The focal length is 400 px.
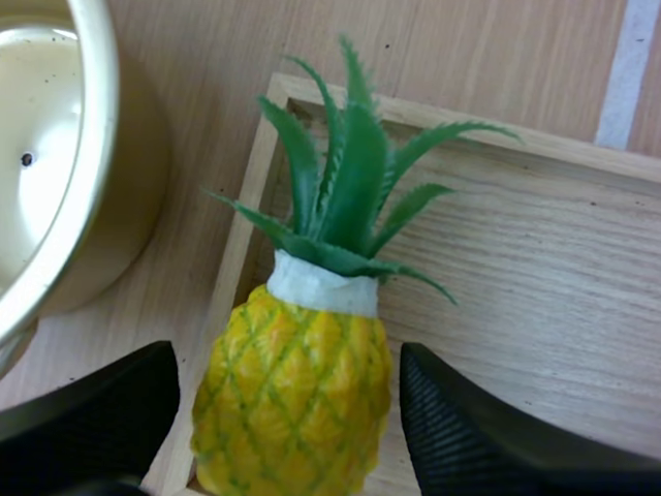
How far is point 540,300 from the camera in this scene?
0.147 m

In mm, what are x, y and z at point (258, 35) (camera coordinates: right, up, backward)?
(-32, 92, -169)

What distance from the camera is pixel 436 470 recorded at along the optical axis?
0.086 m

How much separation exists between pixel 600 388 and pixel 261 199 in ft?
0.462

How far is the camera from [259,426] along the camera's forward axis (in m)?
0.098

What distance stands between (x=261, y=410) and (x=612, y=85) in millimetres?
174

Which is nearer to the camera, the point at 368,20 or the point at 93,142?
the point at 93,142

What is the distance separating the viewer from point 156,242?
171 mm

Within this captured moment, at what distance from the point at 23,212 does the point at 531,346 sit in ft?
0.718

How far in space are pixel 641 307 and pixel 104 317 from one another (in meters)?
0.213

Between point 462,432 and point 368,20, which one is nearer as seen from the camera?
point 462,432

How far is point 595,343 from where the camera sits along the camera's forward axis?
0.475 feet

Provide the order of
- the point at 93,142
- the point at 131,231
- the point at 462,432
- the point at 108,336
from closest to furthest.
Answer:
the point at 462,432, the point at 93,142, the point at 131,231, the point at 108,336

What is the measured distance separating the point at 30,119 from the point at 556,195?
222mm

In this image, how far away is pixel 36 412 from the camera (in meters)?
0.070

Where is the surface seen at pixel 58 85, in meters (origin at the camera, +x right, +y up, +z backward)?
(-0.121, 0.074, -0.175)

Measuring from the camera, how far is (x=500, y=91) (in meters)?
0.159

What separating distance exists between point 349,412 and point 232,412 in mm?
30

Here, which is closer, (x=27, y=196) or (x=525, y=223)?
(x=525, y=223)

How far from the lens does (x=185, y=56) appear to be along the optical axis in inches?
6.78

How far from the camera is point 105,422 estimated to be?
0.082m

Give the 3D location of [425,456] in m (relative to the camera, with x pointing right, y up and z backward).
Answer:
(0.021, -0.048, -0.093)

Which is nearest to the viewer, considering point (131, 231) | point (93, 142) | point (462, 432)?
point (462, 432)
